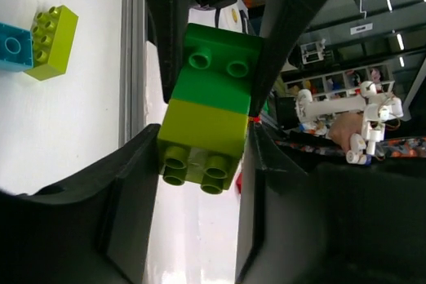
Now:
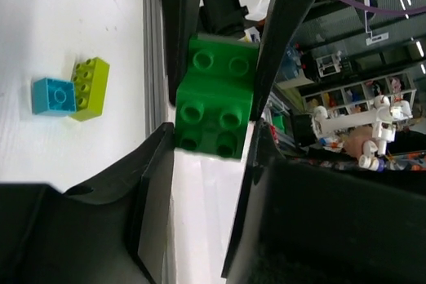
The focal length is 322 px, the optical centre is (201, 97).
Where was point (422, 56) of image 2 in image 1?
[401, 49]
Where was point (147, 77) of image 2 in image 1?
[124, 39]
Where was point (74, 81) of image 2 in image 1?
[34, 32]
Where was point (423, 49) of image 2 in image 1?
[404, 42]
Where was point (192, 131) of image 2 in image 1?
moved
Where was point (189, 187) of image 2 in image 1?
hidden
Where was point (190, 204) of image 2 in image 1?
hidden
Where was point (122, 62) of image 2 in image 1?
[95, 19]
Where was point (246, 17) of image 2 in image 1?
out of view
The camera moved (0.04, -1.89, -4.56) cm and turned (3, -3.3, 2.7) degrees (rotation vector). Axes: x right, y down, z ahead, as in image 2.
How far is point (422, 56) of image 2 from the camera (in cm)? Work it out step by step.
In image 1: (401, 49)
Lens distortion: small
With the camera's turn undone = (401, 49) rotated by (-3, 3.3, -2.7) degrees = (424, 55)
Disparity in x = 424 - 422 = 2 px, too small to triangulate
Depth ~ 436.3 cm
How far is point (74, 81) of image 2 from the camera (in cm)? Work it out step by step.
In image 1: (34, 32)
Lens distortion: small
With the camera's turn undone = (34, 32) rotated by (-3, 3.3, -2.7) degrees = (56, 58)
Disparity in y = 58 - 81 = -23 px
Pixels from centre = 58 - 97 = -39 px
Depth = (focal length * move down - pixels from centre * move ahead) / disparity = (322 * (-1.89) - (-39) * (-4.56)) / (-23) = (-608.58 - 177.84) / (-23) = -786.42 / (-23) = 34.2 cm
